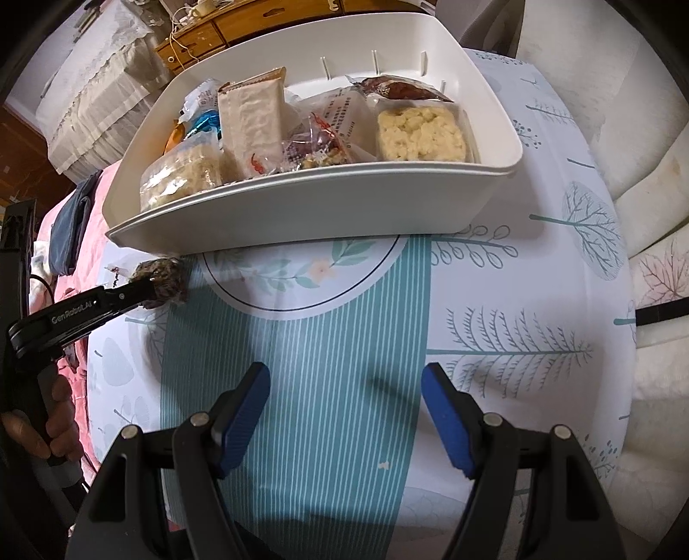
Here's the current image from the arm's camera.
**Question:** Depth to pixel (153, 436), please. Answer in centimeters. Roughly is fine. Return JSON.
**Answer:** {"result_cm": 6}

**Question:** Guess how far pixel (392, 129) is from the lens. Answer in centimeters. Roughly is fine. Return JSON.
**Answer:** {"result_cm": 15}

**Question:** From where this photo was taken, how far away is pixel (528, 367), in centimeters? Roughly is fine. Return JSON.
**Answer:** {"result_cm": 15}

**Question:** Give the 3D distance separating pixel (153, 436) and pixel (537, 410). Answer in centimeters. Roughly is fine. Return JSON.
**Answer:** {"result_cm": 23}

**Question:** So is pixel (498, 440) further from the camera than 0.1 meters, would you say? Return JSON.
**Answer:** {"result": false}

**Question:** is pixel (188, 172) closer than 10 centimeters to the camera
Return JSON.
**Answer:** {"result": false}

